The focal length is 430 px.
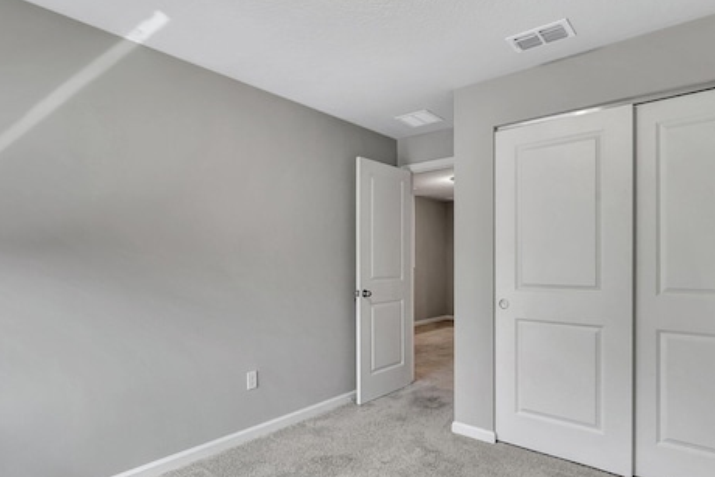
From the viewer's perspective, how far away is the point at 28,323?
6.30ft

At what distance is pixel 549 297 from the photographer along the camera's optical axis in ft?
8.50

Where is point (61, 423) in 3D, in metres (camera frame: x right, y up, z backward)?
(-1.43, -0.90, -1.99)

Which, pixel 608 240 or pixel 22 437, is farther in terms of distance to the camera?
pixel 608 240

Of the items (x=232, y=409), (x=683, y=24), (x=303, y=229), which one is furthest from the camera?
(x=303, y=229)

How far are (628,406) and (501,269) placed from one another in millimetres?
1028

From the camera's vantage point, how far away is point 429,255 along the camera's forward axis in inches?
330

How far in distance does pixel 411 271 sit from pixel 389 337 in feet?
2.24

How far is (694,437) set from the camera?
2.13 meters

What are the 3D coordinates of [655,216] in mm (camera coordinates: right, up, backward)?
(1575, 106, -2301)

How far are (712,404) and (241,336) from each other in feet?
8.71

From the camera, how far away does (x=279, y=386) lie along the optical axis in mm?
3020

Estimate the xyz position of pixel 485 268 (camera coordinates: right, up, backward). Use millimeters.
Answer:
(851, -206, -2849)

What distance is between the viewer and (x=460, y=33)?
2304 mm

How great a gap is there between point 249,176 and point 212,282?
0.76 m

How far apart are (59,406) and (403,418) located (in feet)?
7.22

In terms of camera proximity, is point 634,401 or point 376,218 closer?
point 634,401

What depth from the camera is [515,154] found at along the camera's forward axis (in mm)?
2764

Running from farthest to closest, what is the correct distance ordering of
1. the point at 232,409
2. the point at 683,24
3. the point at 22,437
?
the point at 232,409 > the point at 683,24 > the point at 22,437

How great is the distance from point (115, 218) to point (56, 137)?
0.45 m

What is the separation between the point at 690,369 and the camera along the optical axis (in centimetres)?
216

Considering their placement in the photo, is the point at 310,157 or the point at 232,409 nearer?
the point at 232,409

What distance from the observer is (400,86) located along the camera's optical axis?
9.71 ft
